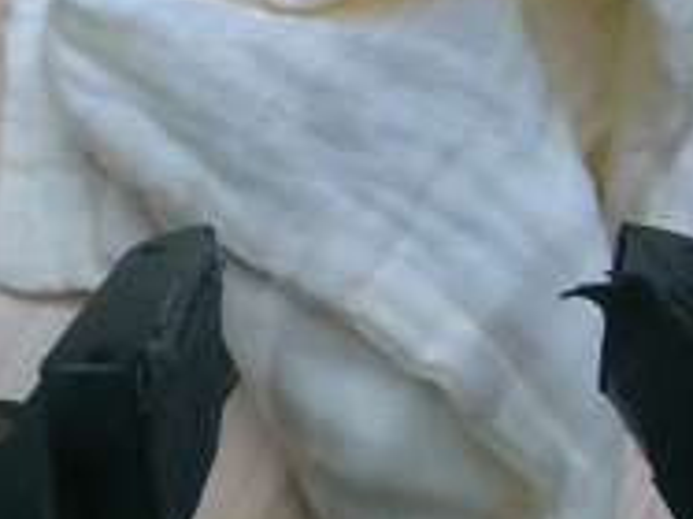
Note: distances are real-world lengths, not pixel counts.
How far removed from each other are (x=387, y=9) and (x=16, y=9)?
9.3 cm

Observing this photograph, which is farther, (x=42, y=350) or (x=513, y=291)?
(x=42, y=350)

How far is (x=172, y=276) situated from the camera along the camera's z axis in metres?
0.09

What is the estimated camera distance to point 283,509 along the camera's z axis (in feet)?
0.43

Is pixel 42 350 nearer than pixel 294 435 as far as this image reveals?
No

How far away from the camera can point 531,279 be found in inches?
3.98

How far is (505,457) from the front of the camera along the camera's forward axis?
0.322ft

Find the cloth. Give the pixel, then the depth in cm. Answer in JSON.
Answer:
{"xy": [390, 209], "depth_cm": 10.4}

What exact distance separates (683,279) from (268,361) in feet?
0.17

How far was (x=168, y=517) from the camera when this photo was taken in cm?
7.0

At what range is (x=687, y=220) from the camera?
0.16m

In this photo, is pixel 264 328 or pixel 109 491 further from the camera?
pixel 264 328

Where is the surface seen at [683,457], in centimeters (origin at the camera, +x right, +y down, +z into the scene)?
(3.3, 1.9, 7.6)

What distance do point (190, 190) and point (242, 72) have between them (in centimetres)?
1.8

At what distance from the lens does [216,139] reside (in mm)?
111

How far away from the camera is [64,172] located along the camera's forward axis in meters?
0.15

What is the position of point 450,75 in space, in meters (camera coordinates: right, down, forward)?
(0.014, -0.025, 0.110)

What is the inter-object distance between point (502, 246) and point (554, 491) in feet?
0.10
